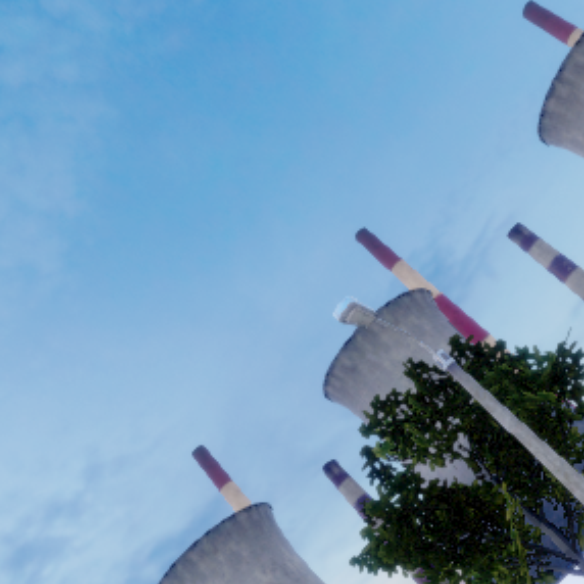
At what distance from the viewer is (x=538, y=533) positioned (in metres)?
17.6

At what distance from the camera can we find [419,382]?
1718 cm

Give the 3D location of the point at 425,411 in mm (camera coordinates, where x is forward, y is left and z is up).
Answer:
(17044, -3765, -3207)

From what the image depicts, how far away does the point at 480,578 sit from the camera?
1709 centimetres

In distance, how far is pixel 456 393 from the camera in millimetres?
16238

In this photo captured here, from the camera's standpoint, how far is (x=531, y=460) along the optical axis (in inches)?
697

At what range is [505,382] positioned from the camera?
1746 centimetres

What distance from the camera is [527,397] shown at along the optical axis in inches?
579

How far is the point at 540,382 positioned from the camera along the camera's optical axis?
16.3 metres

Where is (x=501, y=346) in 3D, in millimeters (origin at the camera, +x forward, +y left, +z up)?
(19166, -6604, -1671)

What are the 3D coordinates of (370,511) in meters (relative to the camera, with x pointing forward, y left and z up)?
(14.59, -1.95, -4.97)

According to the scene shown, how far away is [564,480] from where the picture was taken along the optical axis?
11477 millimetres
